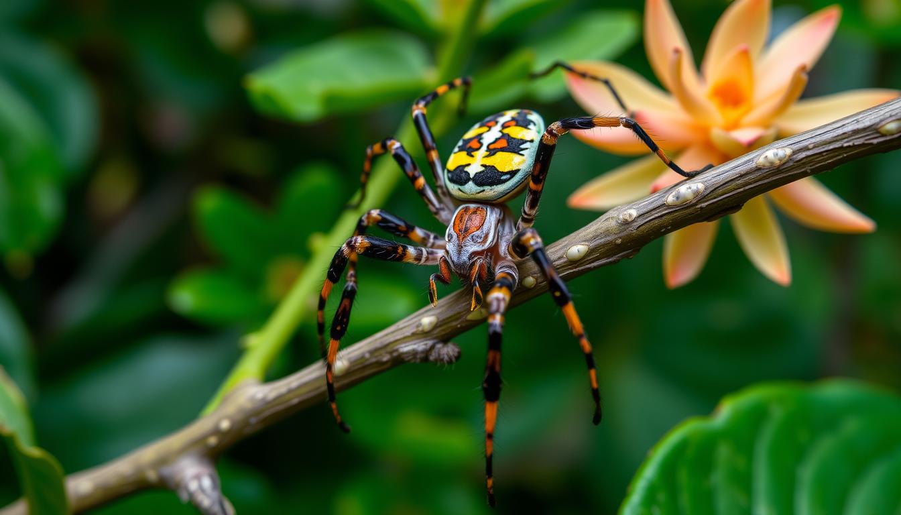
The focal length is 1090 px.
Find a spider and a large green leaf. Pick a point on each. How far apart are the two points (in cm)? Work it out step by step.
Spider: pixel (474, 228), depth ~ 16.7 cm
Large green leaf: pixel (340, 76), depth ~ 18.0 cm
Difference in the image plane ~ 3.4 cm
Depth difference = 18.0 - 16.7 = 1.3 cm
Total distance = sqrt(difference in the image plane**2 + depth difference**2) = sqrt(3.4**2 + 1.3**2) = 3.6 cm
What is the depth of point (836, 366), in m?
0.220
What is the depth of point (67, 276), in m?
0.247
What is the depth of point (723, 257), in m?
0.223
